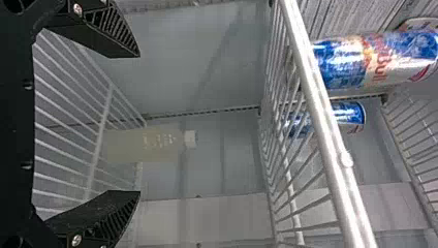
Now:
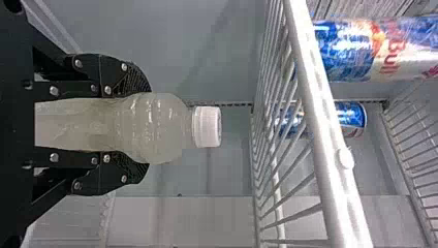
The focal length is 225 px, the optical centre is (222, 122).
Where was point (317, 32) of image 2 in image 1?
[316, 51]
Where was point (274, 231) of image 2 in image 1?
[289, 222]
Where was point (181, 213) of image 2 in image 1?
[202, 212]
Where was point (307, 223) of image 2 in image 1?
[318, 214]
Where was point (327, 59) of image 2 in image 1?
[327, 73]
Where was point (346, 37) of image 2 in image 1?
[341, 54]
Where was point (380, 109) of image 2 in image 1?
[379, 102]
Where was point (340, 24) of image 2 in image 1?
[335, 42]
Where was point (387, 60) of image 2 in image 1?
[377, 70]
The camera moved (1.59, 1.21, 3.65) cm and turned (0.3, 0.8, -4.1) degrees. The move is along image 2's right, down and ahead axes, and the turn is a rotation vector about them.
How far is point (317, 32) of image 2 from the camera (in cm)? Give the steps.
In image 1: (316, 51)
Lens distortion: small
With the camera's turn undone = (316, 51) rotated by (-0.3, -0.8, 4.1) degrees = (317, 59)
Parallax in y = 59 − 32 = 27 px
Pixels from centre = 59 − 122 = -63 px
Depth = (focal length × move down − pixels from centre × move ahead) / parallax = (225 × 1.21 − (-63) × 3.65) / 27 = (272.25 − (-229.95)) / 27 = 502.2 / 27 = 18.6 cm
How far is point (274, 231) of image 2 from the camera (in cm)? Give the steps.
In image 1: (289, 222)
Lens distortion: small
With the camera's turn undone = (289, 222) rotated by (-0.3, -0.8, 4.1) degrees = (278, 227)
Parallax in x = 278 − 274 = 4 px, too small to triangulate
Depth by eye ≈ 38.4 cm
